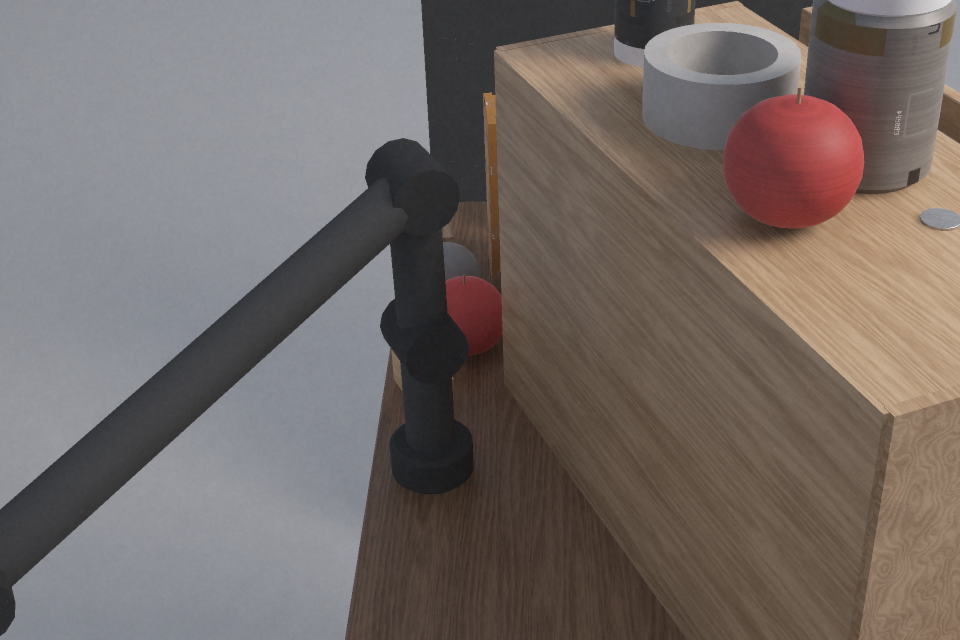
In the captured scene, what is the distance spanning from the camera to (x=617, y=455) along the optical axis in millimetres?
1065

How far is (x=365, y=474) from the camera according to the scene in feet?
8.575

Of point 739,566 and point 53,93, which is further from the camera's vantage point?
point 53,93

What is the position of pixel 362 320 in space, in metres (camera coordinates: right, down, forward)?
(-0.253, 0.001, 3.043)

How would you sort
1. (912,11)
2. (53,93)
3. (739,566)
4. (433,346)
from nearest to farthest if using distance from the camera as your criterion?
(912,11) → (739,566) → (433,346) → (53,93)

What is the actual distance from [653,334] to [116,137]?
10.261 feet

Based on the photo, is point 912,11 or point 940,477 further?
point 912,11

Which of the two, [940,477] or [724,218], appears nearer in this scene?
[940,477]

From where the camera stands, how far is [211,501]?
2.565 metres

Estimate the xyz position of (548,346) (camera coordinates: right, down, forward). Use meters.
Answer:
(0.056, 0.022, 1.152)

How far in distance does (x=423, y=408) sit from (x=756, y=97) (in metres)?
0.371

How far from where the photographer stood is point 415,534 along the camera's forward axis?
3.692 ft

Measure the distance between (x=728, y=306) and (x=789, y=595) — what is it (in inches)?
7.06

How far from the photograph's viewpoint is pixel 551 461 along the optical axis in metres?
1.195

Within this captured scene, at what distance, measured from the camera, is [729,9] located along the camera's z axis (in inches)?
45.78

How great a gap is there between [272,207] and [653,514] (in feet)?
8.419

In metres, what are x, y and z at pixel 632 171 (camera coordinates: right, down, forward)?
(0.101, -0.098, 0.933)

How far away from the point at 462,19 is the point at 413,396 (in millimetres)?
838

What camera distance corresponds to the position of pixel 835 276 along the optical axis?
0.817 meters

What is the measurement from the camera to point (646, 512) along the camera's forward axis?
1037 millimetres

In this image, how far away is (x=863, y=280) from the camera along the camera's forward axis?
813mm

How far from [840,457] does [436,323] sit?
403 millimetres

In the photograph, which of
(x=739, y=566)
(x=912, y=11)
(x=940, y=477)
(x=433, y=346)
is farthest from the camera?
(x=433, y=346)
